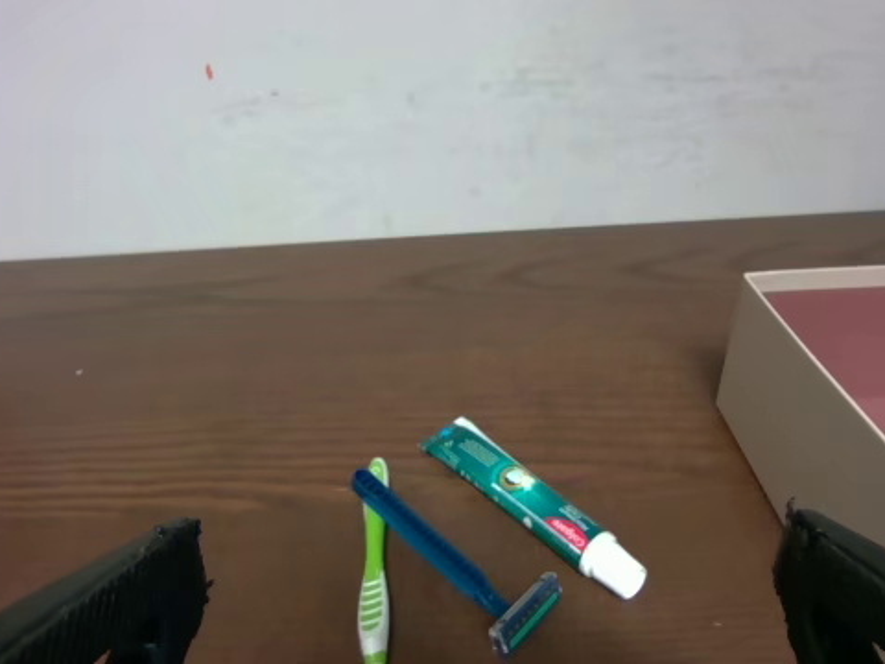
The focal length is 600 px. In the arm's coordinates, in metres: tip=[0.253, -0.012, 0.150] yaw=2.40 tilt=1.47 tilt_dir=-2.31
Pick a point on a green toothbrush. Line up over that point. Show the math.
Green toothbrush: pixel (373, 596)
Where the gripper would land: below the image
Offset right in the image ≈ -0.045 m
Offset up in the image ≈ 0.093 m
Image right, in the arm's axes = (cos(yaw), sin(yaw)) = (cos(2.40), sin(2.40)) = (-0.737, 0.675)
Image up, in the arm's axes = (-sin(yaw), cos(yaw)) = (-0.675, -0.737)
Move = offset right × image right + offset up × image up = -0.045 × (-0.737, 0.675) + 0.093 × (-0.675, -0.737) = (-0.030, -0.099) m
Target = tip + move = (0.253, -0.012) + (-0.030, -0.099) = (0.223, -0.111) m
Distance to move = √((-0.030)² + (-0.099)²) = 0.103 m
Already lined up (within 0.02 m)? 0.103 ≥ 0.02, so no
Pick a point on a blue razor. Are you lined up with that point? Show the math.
Blue razor: pixel (517, 616)
Where the gripper would land: below the image
Offset right in the image ≈ 0.014 m
Offset up in the image ≈ 0.085 m
Image right, in the arm's axes = (cos(yaw), sin(yaw)) = (cos(2.40), sin(2.40)) = (-0.737, 0.675)
Image up, in the arm's axes = (-sin(yaw), cos(yaw)) = (-0.675, -0.737)
Move = offset right × image right + offset up × image up = 0.014 × (-0.737, 0.675) + 0.085 × (-0.675, -0.737) = (-0.068, -0.053) m
Target = tip + move = (0.253, -0.012) + (-0.068, -0.053) = (0.185, -0.065) m
Distance to move = √((-0.068)² + (-0.053)²) = 0.086 m
Lined up (within 0.02 m)? 0.086 ≥ 0.02, so no
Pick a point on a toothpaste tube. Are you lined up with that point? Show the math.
Toothpaste tube: pixel (463, 449)
Where the gripper would land: below the image
Offset right in the image ≈ -0.010 m
Offset up in the image ≈ 0.184 m
Image right, in the arm's axes = (cos(yaw), sin(yaw)) = (cos(2.40), sin(2.40)) = (-0.737, 0.675)
Image up, in the arm's axes = (-sin(yaw), cos(yaw)) = (-0.675, -0.737)
Move = offset right × image right + offset up × image up = -0.010 × (-0.737, 0.675) + 0.184 × (-0.675, -0.737) = (-0.117, -0.142) m
Target = tip + move = (0.253, -0.012) + (-0.117, -0.142) = (0.136, -0.154) m
Distance to move = √((-0.117)² + (-0.142)²) = 0.184 m
Lined up (within 0.02 m)? 0.184 ≥ 0.02, so no
